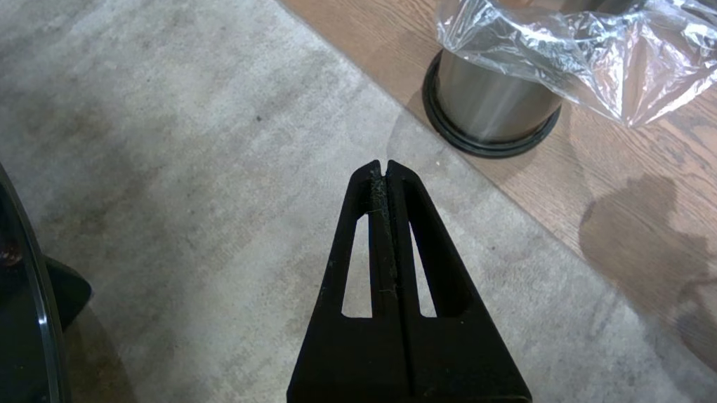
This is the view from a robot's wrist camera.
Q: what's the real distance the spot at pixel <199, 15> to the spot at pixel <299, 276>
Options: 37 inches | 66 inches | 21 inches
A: 21 inches
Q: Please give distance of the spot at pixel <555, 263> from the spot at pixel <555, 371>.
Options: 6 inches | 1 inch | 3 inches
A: 6 inches
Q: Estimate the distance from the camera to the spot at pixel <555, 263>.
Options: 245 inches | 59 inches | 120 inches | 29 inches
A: 29 inches
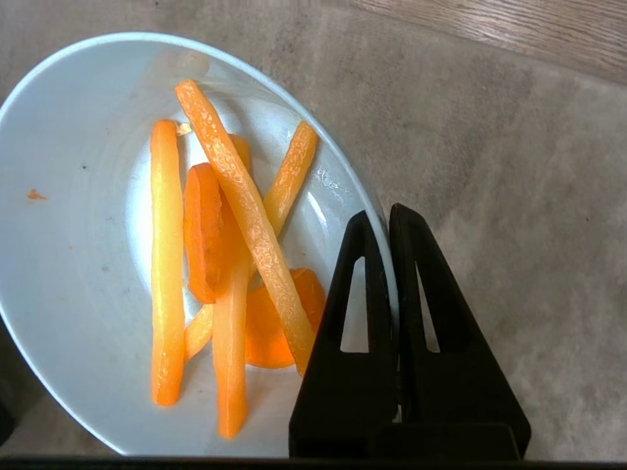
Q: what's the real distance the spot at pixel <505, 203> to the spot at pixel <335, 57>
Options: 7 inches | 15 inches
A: 15 inches
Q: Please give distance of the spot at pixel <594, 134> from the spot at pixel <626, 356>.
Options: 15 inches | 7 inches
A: 15 inches
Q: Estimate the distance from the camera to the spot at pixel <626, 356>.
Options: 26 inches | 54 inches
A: 26 inches
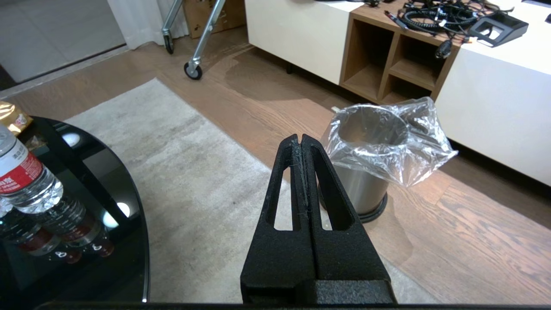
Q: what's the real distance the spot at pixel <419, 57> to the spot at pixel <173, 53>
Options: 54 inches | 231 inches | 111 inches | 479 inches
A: 54 inches
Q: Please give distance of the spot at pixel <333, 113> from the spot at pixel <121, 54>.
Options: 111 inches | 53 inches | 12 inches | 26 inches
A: 53 inches
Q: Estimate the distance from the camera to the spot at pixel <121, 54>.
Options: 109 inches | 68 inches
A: 68 inches
